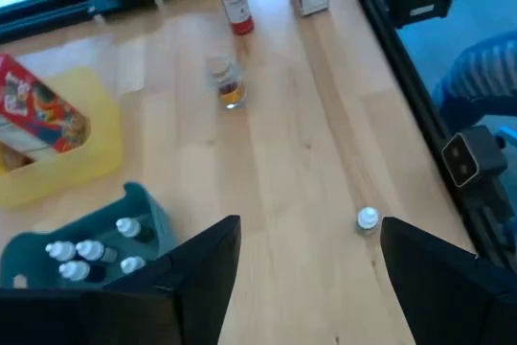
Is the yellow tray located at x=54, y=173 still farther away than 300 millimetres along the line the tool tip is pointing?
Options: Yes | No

No

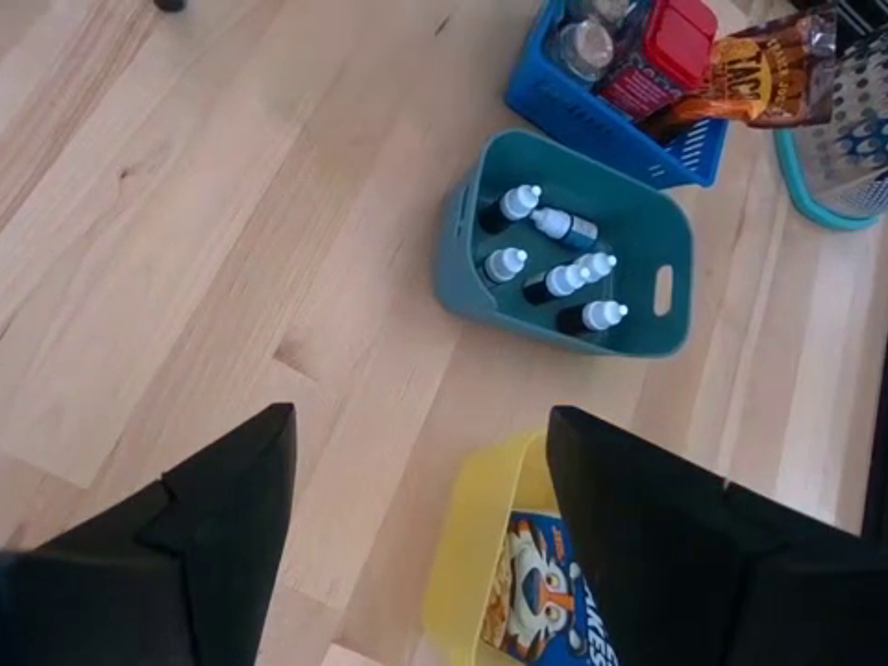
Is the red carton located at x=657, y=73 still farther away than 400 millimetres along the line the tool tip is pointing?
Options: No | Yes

No

